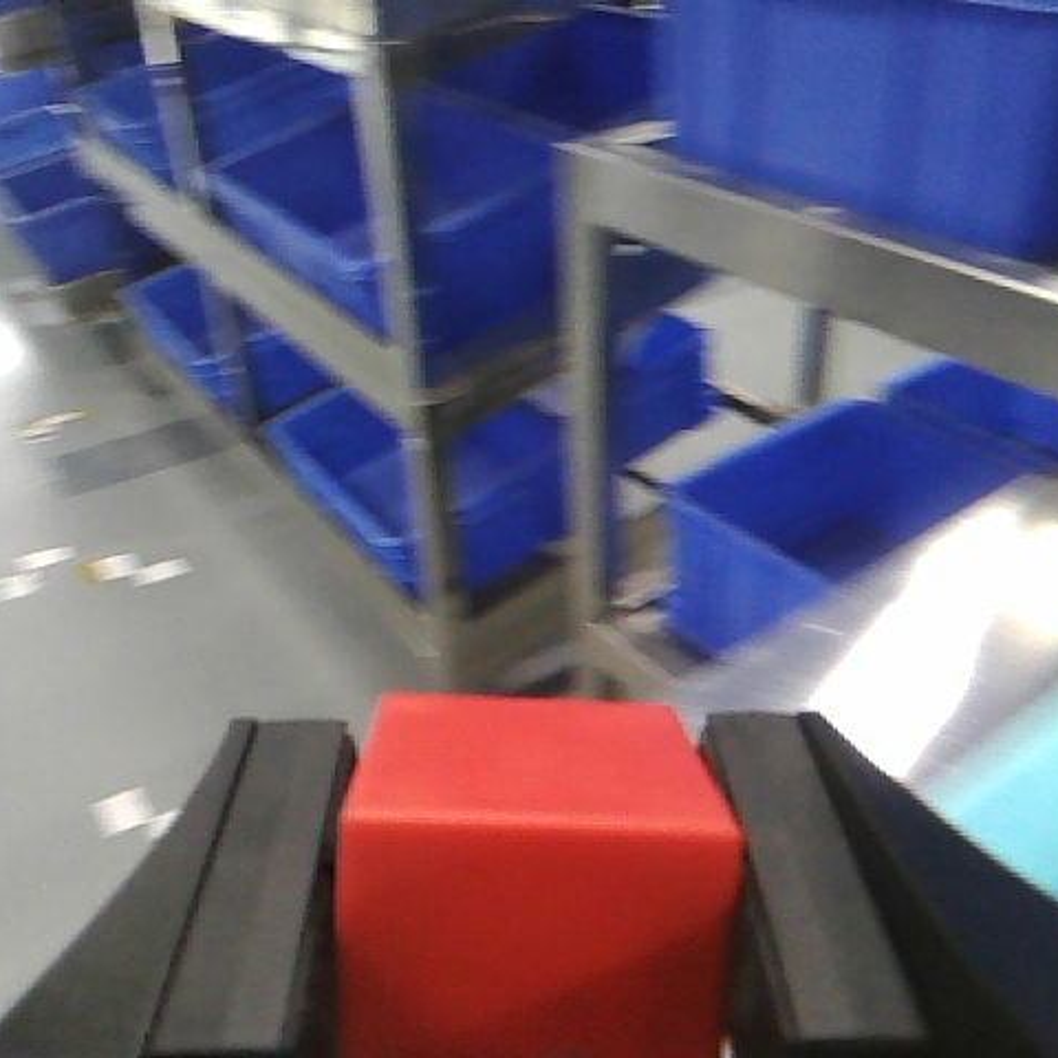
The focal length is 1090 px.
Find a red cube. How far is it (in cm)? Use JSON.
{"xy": [538, 865], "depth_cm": 9.2}
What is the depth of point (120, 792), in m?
1.459
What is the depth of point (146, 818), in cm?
142.4
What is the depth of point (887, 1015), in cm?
7.5
